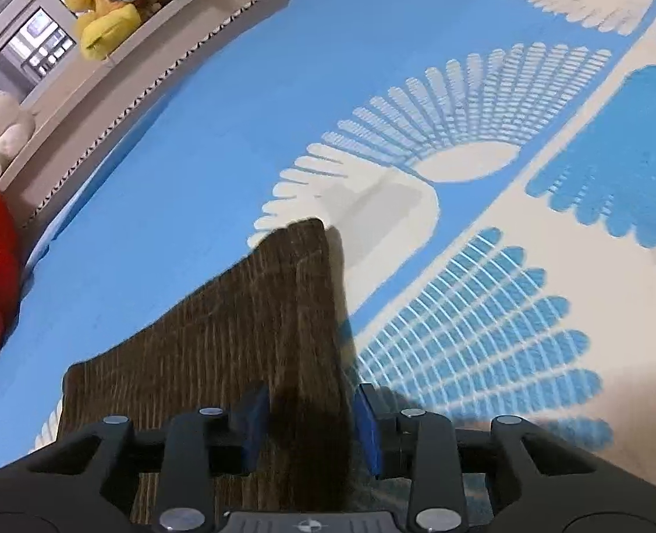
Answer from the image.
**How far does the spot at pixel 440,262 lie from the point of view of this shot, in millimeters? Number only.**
182

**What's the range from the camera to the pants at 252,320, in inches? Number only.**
7.8

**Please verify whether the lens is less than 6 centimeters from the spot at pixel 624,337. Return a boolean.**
False

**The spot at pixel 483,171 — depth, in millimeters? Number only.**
198

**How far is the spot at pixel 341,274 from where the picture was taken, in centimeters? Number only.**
21.1

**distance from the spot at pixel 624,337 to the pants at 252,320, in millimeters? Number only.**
155

